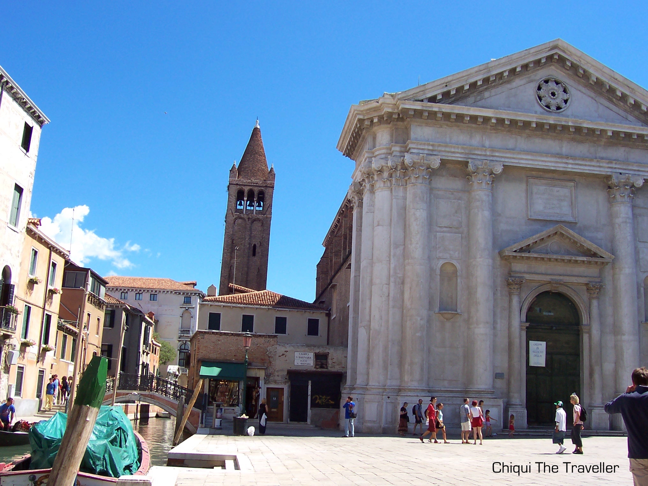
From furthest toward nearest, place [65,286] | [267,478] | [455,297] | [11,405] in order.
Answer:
[65,286], [455,297], [11,405], [267,478]

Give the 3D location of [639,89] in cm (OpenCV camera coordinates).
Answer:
(1204, -585, 2541)

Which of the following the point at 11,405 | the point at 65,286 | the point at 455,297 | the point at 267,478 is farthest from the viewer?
the point at 65,286

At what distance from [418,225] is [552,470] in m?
12.4

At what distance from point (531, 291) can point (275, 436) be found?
10501 millimetres

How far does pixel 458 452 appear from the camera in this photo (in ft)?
51.1

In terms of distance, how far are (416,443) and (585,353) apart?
9.02m

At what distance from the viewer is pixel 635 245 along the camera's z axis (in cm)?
2486

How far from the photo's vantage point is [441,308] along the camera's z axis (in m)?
23.3

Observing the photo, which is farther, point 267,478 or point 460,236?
point 460,236

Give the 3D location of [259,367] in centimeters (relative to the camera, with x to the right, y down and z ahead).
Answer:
(-287, 554, 2966)

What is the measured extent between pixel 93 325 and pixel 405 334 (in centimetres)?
2628

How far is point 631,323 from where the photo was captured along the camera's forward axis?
934 inches

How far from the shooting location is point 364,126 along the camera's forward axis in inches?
984

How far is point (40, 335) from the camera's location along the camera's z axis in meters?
30.0

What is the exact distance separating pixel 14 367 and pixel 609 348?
23.0m

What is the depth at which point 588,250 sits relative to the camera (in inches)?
957

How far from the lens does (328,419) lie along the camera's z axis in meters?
27.6

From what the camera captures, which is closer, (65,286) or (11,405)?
(11,405)

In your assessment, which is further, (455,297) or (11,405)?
(455,297)

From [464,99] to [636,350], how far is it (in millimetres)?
10930

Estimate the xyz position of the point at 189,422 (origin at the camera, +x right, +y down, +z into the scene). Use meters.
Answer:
(-6.07, 8.09, 30.02)

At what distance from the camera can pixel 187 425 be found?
3012 centimetres
